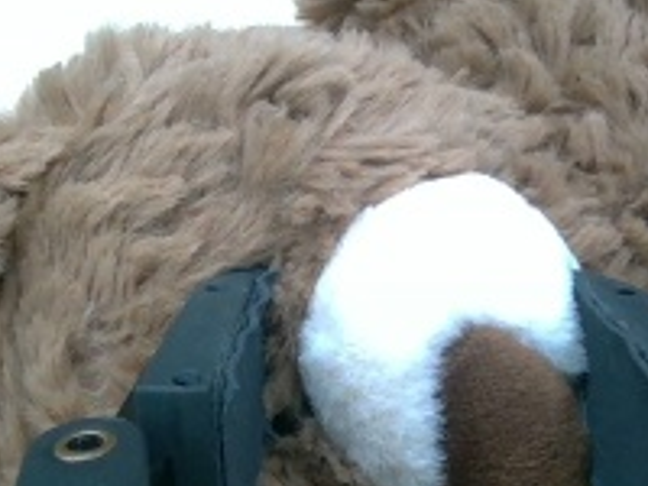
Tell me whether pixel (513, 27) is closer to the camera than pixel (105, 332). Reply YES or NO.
NO

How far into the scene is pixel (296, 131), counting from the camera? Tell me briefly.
Approximately 101 mm.

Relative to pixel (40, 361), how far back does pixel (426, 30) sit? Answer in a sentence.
I'd say 39 mm.

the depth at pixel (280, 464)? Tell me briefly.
Maybe 91 mm.

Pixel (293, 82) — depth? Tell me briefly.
Maybe 104 mm.

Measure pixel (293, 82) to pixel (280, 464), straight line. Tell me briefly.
Around 54 mm.

